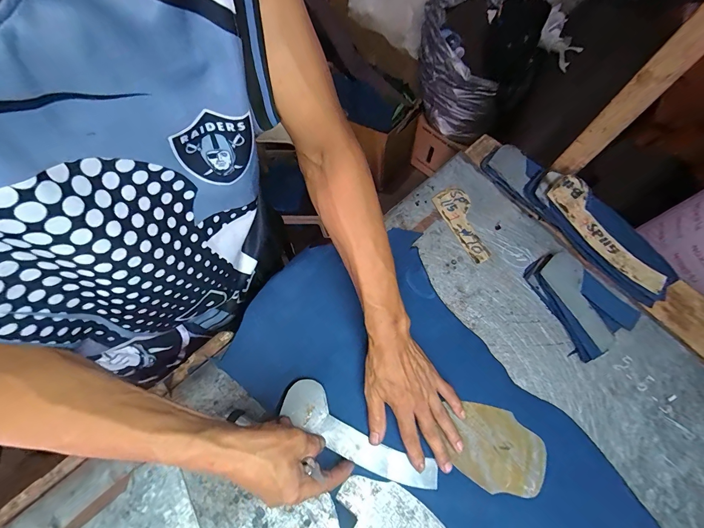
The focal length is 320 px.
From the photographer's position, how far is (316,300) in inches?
17.60

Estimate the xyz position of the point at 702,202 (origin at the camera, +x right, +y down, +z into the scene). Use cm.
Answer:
(73.4, -12.9, 67.6)

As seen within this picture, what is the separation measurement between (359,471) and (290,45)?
1.445ft

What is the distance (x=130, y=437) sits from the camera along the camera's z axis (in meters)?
0.271

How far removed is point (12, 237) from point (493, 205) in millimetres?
552

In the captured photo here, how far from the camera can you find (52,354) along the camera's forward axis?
0.281 meters

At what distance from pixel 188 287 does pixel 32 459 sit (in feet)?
4.627

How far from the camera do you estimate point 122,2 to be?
163mm

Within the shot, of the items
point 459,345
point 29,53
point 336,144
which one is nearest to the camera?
point 29,53

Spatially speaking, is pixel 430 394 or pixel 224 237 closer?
pixel 224 237

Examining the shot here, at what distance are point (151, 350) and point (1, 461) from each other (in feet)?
4.054

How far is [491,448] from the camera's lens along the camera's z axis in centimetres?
40.2

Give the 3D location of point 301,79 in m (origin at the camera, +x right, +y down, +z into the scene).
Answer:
(-0.041, -0.151, 0.265)

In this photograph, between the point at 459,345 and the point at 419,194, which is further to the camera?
the point at 419,194

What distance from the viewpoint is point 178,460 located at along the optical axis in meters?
0.279

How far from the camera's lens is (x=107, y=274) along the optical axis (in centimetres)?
24.7

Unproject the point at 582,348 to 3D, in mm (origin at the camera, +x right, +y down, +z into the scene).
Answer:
(321, 118, 448)

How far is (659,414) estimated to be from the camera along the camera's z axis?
42.5 centimetres

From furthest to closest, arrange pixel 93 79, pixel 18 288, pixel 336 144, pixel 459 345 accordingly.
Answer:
pixel 459 345
pixel 336 144
pixel 18 288
pixel 93 79

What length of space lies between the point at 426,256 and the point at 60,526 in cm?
53.5

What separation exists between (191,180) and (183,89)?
81 millimetres

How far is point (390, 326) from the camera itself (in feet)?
1.266

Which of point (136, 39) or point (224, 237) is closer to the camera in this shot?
point (136, 39)
